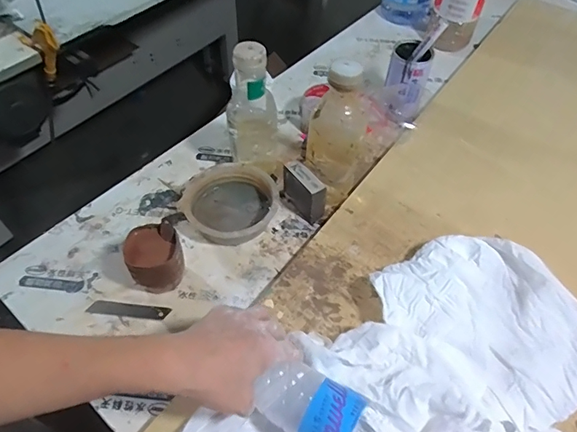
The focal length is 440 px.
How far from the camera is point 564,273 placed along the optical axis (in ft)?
1.926

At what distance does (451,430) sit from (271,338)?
0.196m

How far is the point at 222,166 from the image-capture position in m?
0.653

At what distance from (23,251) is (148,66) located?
1145 millimetres

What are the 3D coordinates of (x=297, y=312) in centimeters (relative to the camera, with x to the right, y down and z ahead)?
(1.1, 11.7, 53.9)

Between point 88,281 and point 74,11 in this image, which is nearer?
point 88,281

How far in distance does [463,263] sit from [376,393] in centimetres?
19.8

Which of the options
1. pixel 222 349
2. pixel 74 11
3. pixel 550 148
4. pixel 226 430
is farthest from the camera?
pixel 74 11

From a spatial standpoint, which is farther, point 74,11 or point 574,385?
point 74,11

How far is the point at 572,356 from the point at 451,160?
31.7cm

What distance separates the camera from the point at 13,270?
0.584 metres

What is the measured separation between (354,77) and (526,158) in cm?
37.4

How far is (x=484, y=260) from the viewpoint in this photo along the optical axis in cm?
56.1

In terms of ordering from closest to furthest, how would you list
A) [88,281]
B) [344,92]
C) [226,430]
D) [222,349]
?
[222,349] < [226,430] < [344,92] < [88,281]

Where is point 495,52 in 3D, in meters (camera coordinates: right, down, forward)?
(0.413, -0.326, 0.887)

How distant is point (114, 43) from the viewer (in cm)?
134.6

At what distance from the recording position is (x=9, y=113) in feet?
3.200

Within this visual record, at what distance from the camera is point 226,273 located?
0.587 m

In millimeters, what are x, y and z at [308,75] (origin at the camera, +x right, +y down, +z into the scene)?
(38, -266, 840)

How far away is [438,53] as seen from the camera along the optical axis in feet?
2.934

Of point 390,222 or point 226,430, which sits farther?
point 390,222

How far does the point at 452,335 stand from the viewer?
50.3 centimetres

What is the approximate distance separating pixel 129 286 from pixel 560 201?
62.5 cm
